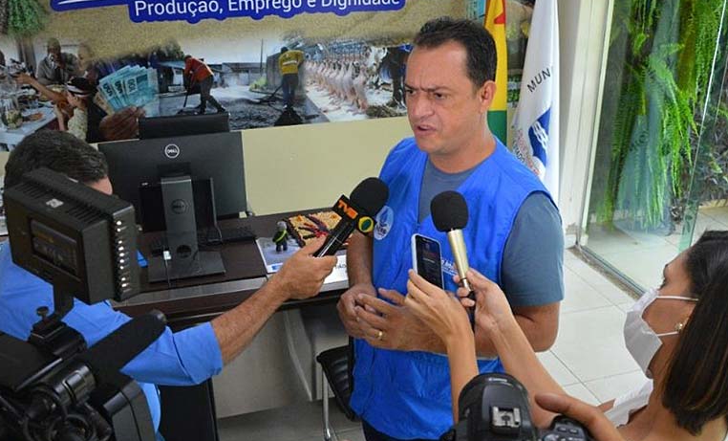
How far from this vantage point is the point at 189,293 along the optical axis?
7.82ft

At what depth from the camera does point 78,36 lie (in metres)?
3.53

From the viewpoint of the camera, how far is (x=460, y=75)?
1.60 m

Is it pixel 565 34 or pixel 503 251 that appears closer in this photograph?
pixel 503 251

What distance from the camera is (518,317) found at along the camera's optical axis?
5.08 feet

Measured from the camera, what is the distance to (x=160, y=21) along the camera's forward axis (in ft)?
11.9

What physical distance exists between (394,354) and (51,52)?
288 centimetres

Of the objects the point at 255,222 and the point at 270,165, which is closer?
the point at 255,222

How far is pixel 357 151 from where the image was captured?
4191 mm

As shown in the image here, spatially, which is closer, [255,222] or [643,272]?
[255,222]

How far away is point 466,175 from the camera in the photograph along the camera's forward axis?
160 cm

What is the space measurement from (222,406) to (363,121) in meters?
2.11

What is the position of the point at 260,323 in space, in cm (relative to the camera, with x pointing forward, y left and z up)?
(158, 25, -25)

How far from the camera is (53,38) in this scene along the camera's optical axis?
11.5 feet

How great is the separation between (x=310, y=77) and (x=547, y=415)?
10.5ft

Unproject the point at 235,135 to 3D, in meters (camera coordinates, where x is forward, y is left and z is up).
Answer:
(2.55, 0.51, 0.34)

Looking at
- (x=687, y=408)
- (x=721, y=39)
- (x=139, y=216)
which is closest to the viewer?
(x=687, y=408)

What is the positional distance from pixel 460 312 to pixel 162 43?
298cm

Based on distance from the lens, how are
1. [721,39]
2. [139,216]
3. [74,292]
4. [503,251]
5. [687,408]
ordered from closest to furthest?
1. [74,292]
2. [687,408]
3. [503,251]
4. [139,216]
5. [721,39]

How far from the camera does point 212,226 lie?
103 inches

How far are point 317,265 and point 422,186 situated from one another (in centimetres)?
34

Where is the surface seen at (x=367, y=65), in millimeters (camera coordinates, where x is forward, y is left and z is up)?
(4024, -21, 970)

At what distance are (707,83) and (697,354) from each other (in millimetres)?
2984
